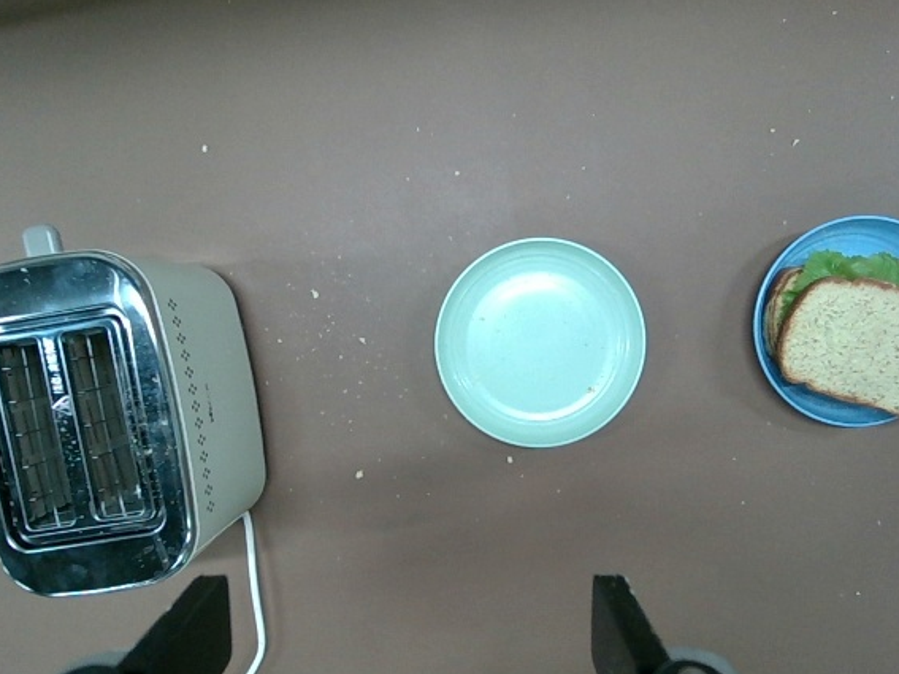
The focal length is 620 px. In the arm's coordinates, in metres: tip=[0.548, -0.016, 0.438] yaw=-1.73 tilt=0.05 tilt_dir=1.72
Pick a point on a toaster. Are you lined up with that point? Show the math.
Toaster: at (103, 373)
Spot straight below the gripper: (462, 373)
Gap right in the picture ≈ -0.268 m
Gap up in the picture ≈ 0.022 m
Picture right, in the arm's axes = (cos(yaw), sin(yaw)) = (cos(-1.73), sin(-1.73)) = (-0.159, -0.987)
Picture up, in the arm's axes = (-sin(yaw), cos(yaw)) = (0.987, -0.159)
Move = gap right * picture right + gap up * picture up = -0.268 * (-0.159, -0.987) + 0.022 * (0.987, -0.159) = (0.064, 0.261) m
New position = tip + move = (0.548, -0.016) + (0.064, 0.261) = (0.612, 0.245) m
Length of the move = sqrt(0.064^2 + 0.261^2) = 0.269 m
Lined up (within 0.02 m)? 0.269 >= 0.02, so no
